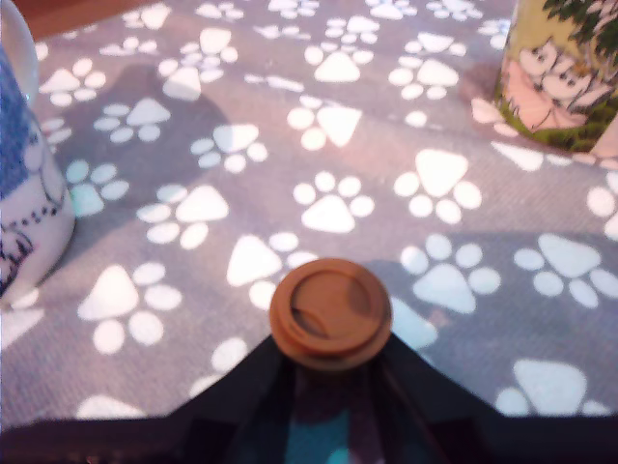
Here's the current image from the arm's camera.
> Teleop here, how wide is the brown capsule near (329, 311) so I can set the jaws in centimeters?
around 2.9 centimeters
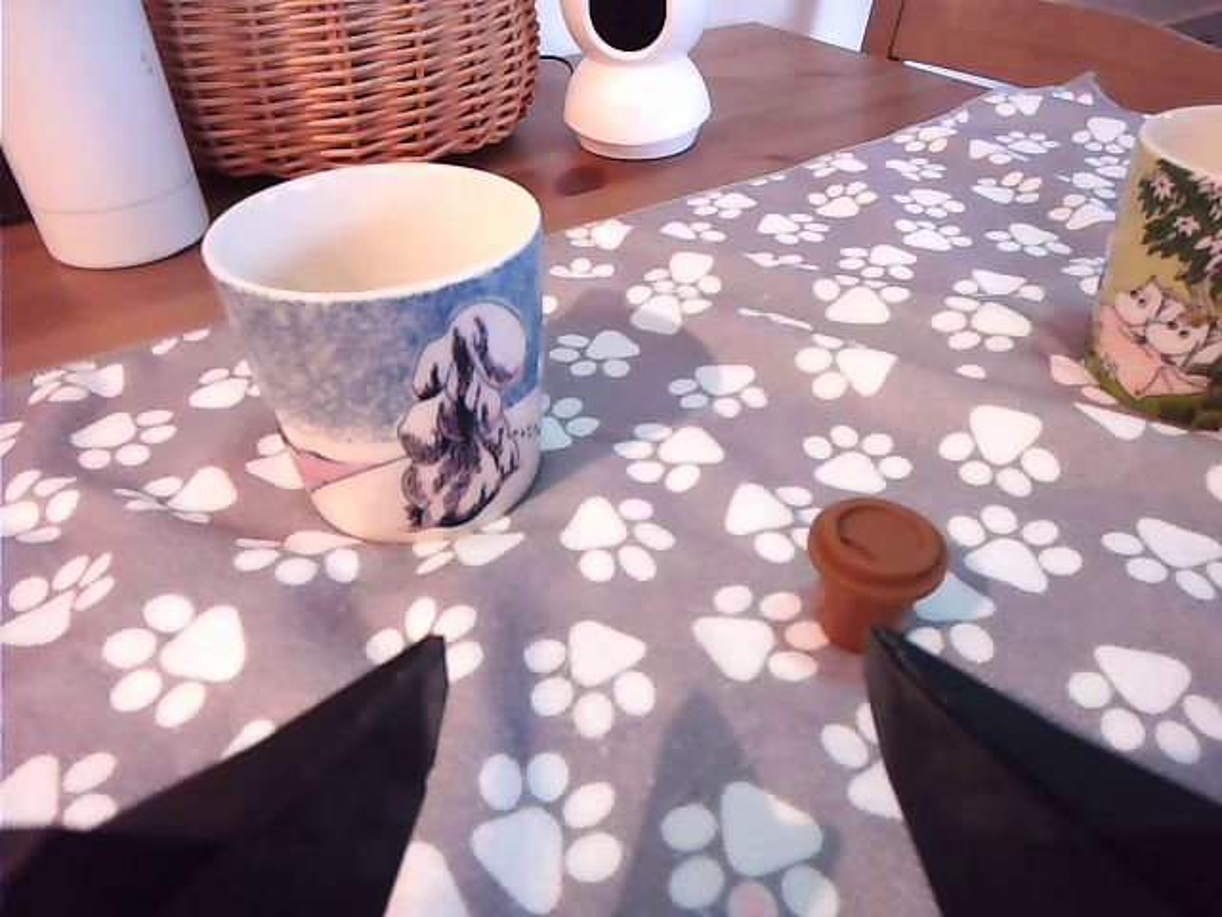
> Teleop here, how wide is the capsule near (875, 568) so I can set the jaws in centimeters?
around 3.1 centimeters
